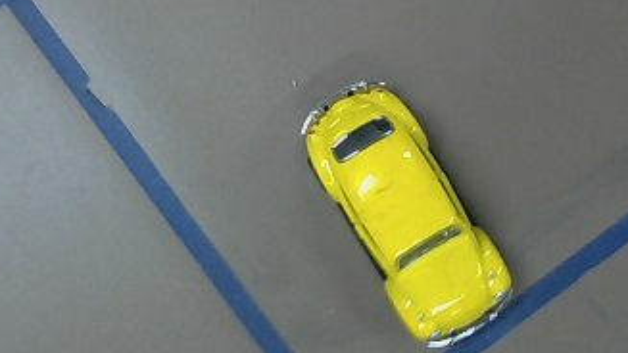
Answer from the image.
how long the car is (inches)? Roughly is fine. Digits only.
4
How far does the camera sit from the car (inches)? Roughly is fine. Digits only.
13
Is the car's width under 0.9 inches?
nope
